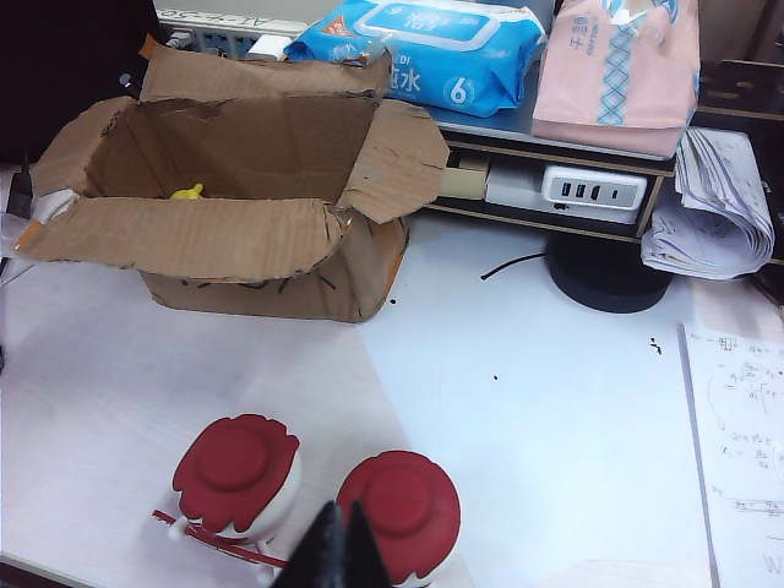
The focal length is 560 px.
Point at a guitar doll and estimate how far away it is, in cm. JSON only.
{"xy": [401, 510], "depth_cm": 26.9}
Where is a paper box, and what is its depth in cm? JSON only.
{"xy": [233, 240], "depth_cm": 33.9}
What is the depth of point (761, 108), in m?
0.473
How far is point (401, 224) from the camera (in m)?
0.468
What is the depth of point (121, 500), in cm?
35.2
